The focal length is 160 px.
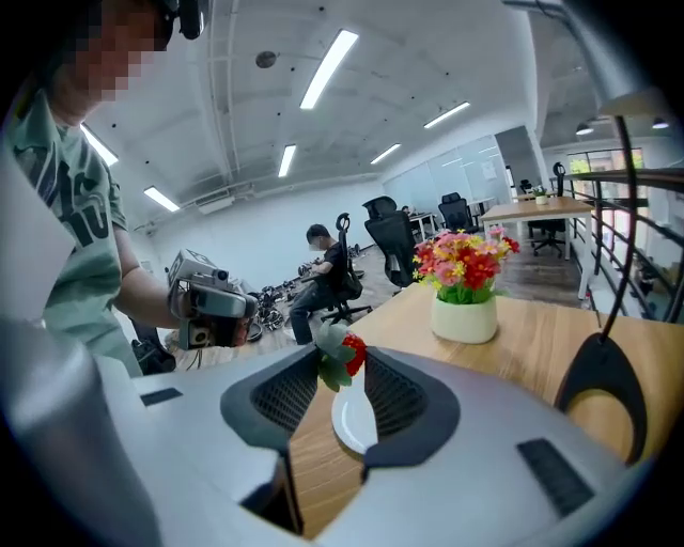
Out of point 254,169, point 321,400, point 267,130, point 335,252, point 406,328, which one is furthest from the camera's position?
point 254,169

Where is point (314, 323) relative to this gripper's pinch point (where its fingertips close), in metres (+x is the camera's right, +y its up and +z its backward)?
(-0.357, -0.636, -1.892)

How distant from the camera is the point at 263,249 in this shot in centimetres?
434.2

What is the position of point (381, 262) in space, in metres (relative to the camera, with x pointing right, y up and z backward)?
(0.892, 0.170, -3.753)

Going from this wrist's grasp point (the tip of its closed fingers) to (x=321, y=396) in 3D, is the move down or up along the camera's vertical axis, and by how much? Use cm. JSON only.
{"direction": "down", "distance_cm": 16.6}

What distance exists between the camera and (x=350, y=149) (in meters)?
4.697

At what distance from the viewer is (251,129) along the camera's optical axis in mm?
2348

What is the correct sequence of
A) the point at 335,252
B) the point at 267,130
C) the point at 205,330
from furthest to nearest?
the point at 267,130, the point at 335,252, the point at 205,330

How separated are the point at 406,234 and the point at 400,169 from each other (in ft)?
16.447

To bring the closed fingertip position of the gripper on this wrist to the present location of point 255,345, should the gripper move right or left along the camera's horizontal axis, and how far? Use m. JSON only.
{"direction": "left", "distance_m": 1.152}

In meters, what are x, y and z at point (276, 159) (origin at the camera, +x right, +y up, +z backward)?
(-1.848, 3.037, -3.789)

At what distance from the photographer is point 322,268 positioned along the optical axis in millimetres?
1394

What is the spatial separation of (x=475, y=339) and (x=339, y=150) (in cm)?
595.0

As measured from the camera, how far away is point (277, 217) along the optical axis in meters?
4.473

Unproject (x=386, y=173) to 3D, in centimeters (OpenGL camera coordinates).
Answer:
(157.2, 349.7, -529.7)

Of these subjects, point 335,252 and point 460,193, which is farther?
point 460,193

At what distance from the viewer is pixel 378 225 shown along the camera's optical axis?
1399mm

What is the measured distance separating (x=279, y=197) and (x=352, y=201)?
8.112ft

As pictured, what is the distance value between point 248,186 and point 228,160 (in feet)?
3.342

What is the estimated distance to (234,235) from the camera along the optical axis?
13.073 ft

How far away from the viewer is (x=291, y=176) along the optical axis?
165.02 inches

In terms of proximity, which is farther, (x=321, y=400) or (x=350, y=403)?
(x=321, y=400)

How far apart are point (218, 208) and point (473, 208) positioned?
22.667 feet

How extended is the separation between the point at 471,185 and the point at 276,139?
5103 millimetres

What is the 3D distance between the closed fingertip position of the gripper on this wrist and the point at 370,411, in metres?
0.167

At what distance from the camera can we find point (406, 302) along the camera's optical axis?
1.434ft

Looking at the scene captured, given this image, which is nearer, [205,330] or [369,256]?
[205,330]
